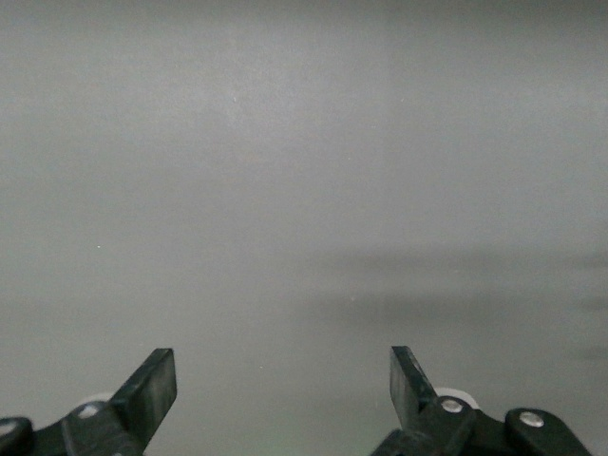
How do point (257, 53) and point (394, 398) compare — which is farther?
point (257, 53)

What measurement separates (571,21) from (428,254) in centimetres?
35.1

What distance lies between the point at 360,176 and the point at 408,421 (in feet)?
1.38

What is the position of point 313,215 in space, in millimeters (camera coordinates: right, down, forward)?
(10, -24, 528)

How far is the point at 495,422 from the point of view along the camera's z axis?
0.11 metres

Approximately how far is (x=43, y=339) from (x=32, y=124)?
0.33 metres

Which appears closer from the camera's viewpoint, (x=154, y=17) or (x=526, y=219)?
(x=154, y=17)

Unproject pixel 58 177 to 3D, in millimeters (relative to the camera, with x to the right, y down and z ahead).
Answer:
(-360, -80, 529)

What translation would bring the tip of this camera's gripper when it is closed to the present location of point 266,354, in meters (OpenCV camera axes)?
(-0.052, 0.128, 0.405)

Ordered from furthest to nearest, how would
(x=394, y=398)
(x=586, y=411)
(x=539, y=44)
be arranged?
(x=586, y=411) → (x=539, y=44) → (x=394, y=398)

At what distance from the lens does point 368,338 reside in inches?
22.01

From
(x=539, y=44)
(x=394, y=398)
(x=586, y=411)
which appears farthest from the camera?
(x=586, y=411)

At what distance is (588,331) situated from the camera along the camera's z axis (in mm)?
548

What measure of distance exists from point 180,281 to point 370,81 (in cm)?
39.6

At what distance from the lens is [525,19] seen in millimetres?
473

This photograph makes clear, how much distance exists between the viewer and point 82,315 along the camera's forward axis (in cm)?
56.7

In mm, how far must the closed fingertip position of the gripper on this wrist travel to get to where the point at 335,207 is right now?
377

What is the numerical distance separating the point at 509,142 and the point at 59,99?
0.63 meters

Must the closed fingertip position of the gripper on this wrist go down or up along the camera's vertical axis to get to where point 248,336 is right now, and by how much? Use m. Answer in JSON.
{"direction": "down", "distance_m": 0.098}

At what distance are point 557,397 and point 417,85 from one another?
0.52 m

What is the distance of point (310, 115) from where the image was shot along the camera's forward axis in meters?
0.50

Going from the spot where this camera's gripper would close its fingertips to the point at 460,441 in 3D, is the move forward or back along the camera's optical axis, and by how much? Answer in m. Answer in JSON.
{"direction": "back", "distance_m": 0.072}

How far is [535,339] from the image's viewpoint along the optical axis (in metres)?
0.55

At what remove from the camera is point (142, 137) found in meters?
0.52

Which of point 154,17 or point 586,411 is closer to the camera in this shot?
point 154,17

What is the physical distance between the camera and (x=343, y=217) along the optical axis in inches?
20.75

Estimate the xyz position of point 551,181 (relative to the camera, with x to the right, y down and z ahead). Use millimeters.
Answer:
(342, -70, 510)
